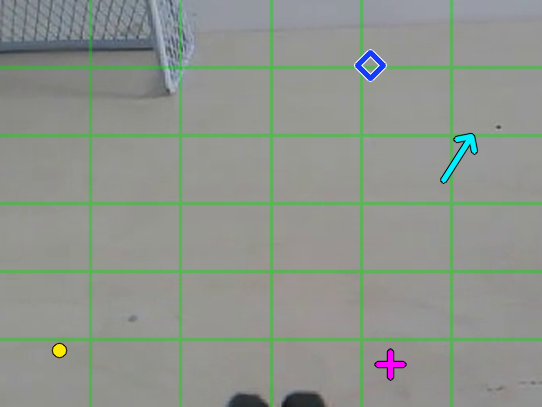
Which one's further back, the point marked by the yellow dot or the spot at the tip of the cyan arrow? the spot at the tip of the cyan arrow
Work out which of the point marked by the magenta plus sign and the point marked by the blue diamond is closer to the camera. the point marked by the magenta plus sign
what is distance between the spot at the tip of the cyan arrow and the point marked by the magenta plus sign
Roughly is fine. roughly 212 millimetres
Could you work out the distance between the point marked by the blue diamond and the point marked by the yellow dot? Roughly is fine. roughly 341 millimetres
